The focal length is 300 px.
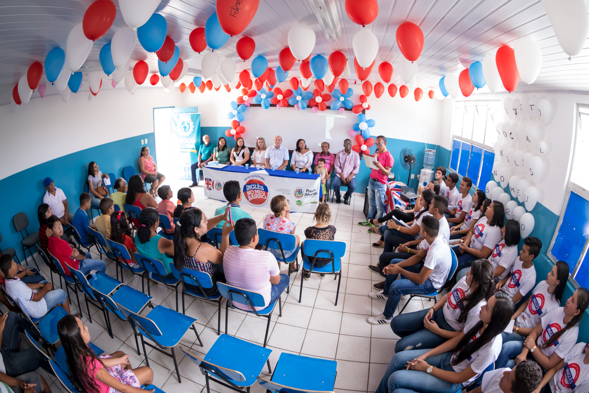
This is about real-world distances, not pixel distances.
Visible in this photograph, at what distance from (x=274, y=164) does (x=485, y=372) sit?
6018 mm

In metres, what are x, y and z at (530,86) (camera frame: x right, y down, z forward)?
(2.81, -1.31, 3.57)

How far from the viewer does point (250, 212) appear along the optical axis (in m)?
6.54

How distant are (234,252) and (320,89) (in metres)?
4.89

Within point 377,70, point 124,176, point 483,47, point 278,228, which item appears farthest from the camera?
point 124,176

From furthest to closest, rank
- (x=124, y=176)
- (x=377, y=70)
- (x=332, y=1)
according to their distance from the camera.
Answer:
(x=124, y=176)
(x=377, y=70)
(x=332, y=1)

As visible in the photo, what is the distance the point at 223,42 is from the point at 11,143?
4168mm

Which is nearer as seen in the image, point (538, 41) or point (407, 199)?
point (538, 41)

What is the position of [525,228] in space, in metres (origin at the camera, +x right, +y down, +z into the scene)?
(2.69, 0.37, 3.49)

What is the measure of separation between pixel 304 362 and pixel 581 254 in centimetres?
278

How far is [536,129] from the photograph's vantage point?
3625mm

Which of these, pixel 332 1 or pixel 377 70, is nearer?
pixel 332 1

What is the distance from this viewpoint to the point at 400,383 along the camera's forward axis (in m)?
2.20

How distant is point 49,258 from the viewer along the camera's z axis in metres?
3.34

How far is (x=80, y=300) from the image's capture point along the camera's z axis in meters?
3.68

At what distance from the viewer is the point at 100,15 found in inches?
76.2

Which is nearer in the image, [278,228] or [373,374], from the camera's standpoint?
[373,374]

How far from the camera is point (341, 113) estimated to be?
7727mm

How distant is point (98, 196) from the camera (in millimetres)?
5941

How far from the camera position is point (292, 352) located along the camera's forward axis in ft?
9.80

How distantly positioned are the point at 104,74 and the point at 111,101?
148 cm

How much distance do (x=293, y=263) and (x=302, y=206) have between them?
2336 mm

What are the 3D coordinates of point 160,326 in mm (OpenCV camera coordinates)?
(-1169, 1128, 2611)
